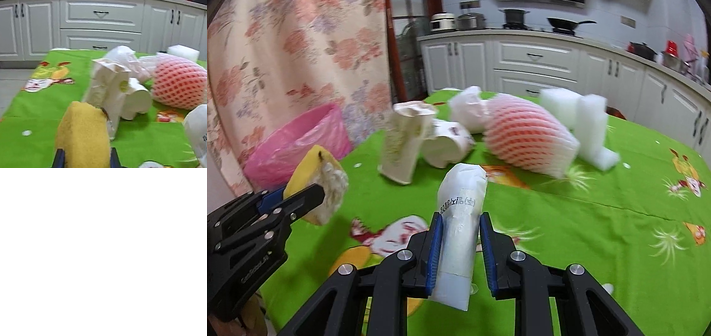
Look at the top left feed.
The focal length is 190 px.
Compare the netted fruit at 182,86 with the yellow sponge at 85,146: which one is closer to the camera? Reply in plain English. Going with the yellow sponge.
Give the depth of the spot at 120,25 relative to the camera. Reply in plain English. 168.4 cm from the camera.
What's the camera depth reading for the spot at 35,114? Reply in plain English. Its depth is about 26.8 cm.
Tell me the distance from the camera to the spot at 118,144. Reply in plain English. 22.5 cm.
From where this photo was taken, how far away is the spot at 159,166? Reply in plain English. About 19.7 cm.
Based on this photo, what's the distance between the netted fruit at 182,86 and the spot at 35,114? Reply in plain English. ~22.2 cm
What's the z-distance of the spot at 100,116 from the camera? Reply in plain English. 12.4 cm from the camera.
